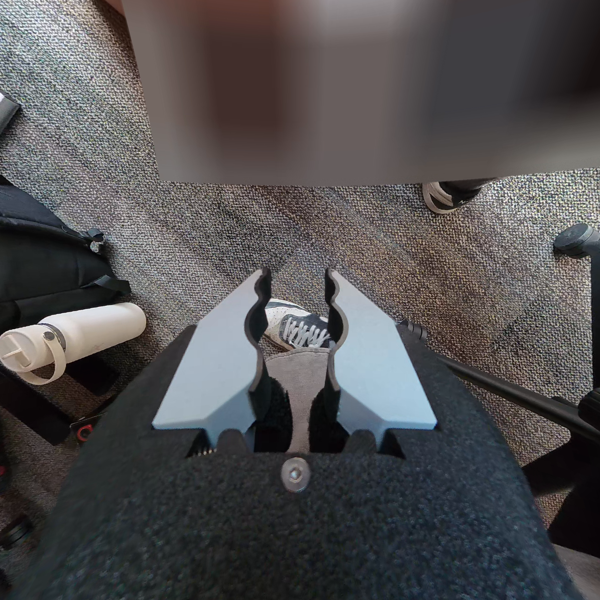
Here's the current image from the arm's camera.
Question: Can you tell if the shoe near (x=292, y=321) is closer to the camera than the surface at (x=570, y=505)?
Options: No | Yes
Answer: No

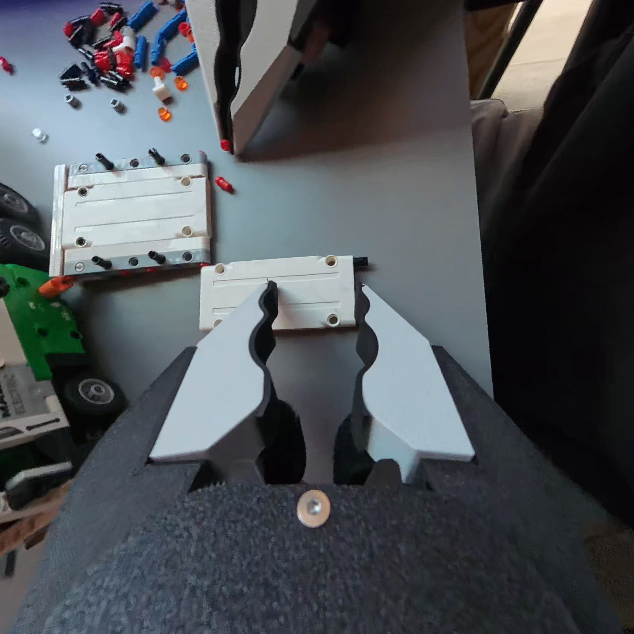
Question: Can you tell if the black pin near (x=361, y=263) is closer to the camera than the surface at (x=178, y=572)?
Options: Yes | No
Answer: No

